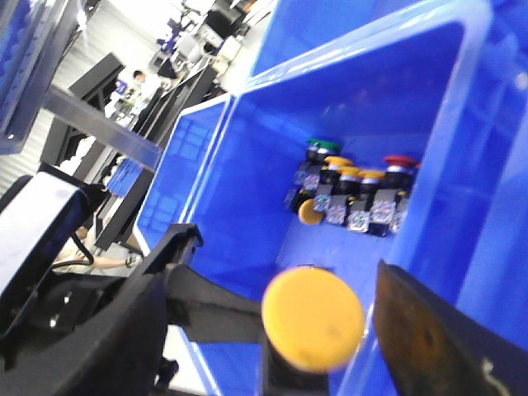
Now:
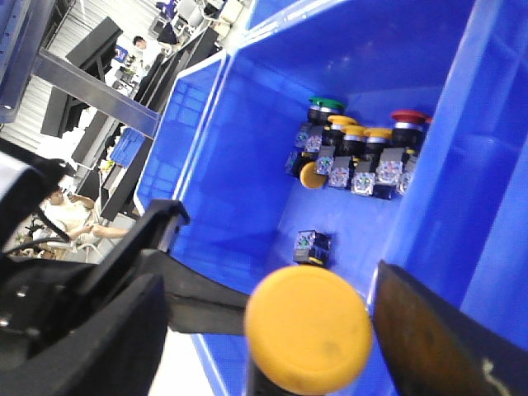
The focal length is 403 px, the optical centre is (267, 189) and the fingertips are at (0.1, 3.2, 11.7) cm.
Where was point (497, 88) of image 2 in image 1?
[473, 146]
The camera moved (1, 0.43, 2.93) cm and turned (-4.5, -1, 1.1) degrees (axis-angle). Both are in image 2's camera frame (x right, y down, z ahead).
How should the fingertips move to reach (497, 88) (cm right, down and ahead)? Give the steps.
Same point in image 1: (473, 146)
Lens distortion: small
Without the rotation = (473, 146) rotated by (4.5, 1, -1.1) degrees = (483, 109)
Shift in y = 109 - 88 = 21 px
Pixels from centre = 109 - 189 = -80 px
Depth = (focal length * move down - pixels from centre * move ahead) / shift = (403 * 0.43 - (-80) * 2.93) / 21 = (173.29 - (-234.4)) / 21 = 407.69 / 21 = 19.4 cm
Right of the camera = (x - centre x) * depth / focal length = (497 - 267) * 19.4 / 403 = 11.1 cm
Down from the camera = (y - centre y) * depth / focal length = (88 - 189) * 19.4 / 403 = -4.9 cm
Offset = (right, down, depth) - fingertips = (11.1, -4.9, 19.4) - (0.1, 3.2, 11.7) = (11.0, -8.1, 7.7) cm
Is that point where the fingertips would close? no
